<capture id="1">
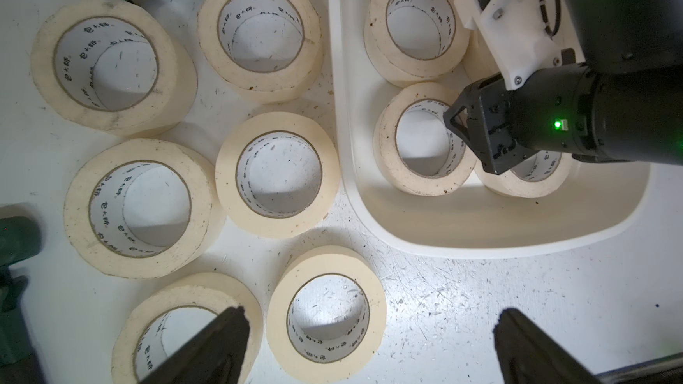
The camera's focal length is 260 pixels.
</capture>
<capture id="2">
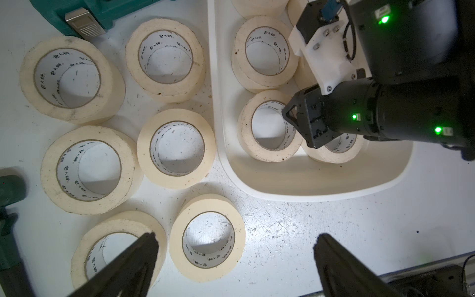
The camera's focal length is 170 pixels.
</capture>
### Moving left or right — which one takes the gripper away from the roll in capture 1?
Right.

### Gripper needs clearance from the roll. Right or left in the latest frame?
Right.

